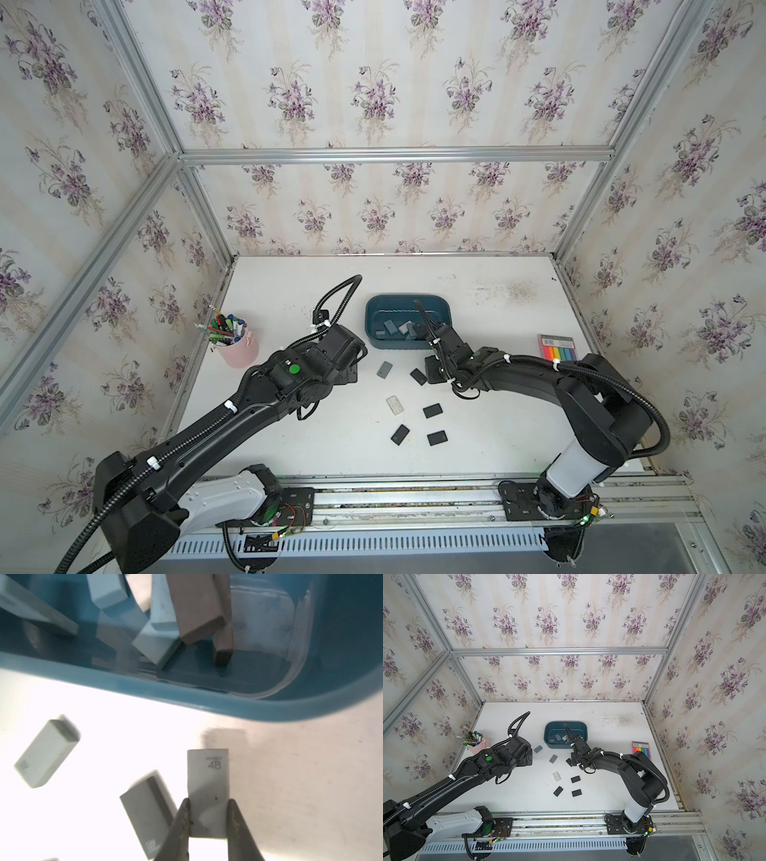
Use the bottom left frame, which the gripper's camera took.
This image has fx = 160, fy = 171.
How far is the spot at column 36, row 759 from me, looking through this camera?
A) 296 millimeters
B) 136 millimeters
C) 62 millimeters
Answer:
B) 136 millimeters
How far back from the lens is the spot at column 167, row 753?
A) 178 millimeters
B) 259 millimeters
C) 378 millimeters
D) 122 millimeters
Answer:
D) 122 millimeters
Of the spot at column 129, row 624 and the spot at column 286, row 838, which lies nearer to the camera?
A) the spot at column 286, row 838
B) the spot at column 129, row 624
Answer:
A) the spot at column 286, row 838
